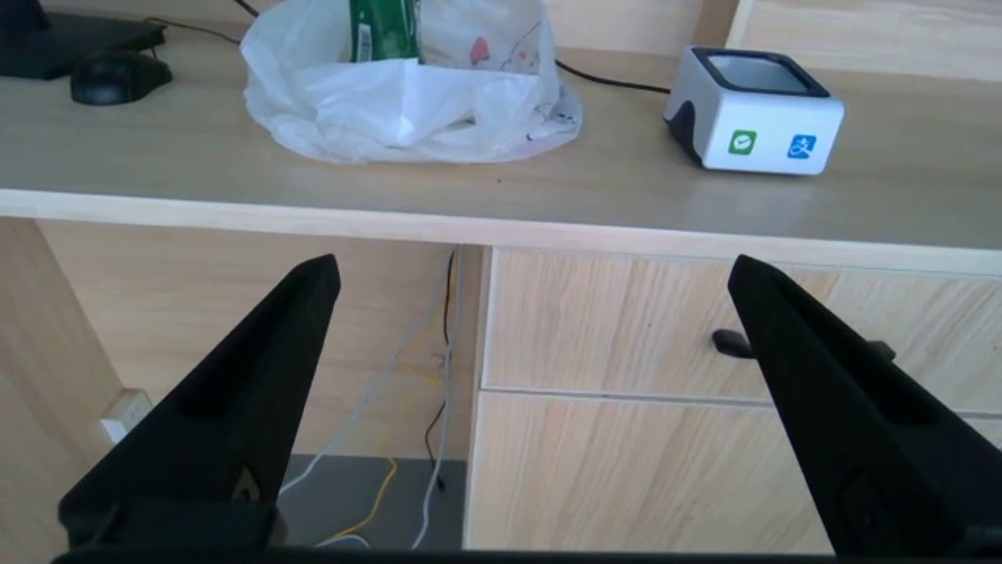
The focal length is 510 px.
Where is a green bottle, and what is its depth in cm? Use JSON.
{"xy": [392, 39], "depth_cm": 42.7}
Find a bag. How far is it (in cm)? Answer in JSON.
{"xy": [478, 107], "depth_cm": 27.7}
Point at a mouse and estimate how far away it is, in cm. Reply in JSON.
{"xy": [116, 75], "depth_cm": 41.2}
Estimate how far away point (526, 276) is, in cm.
32.1
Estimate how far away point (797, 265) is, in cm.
31.2
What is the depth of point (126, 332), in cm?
96.8
